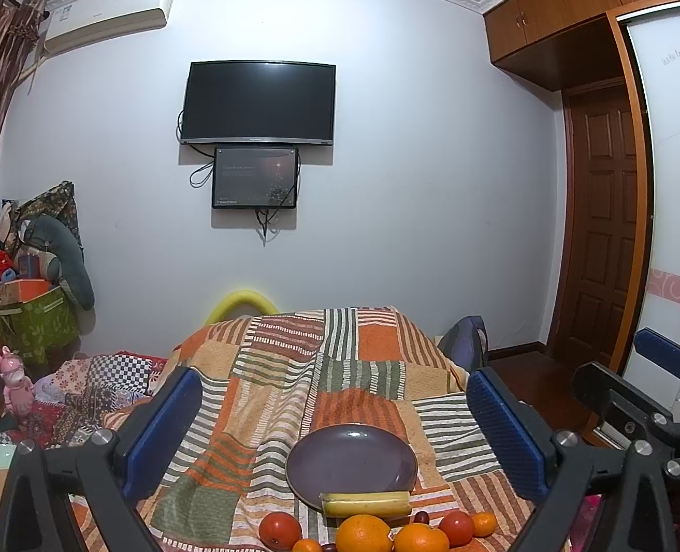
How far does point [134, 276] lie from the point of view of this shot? Close to 136.1 cm.
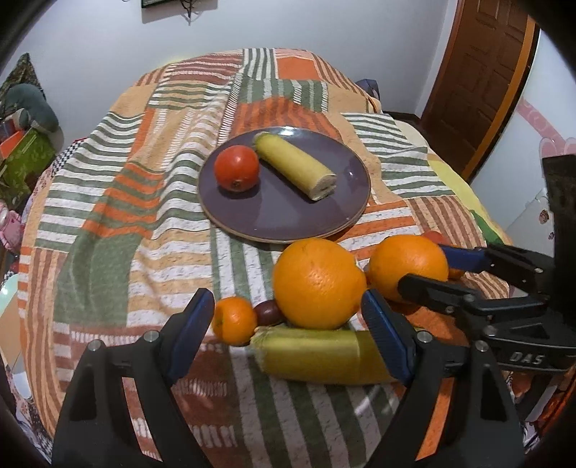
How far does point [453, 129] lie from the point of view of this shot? Close to 139.3 cm.
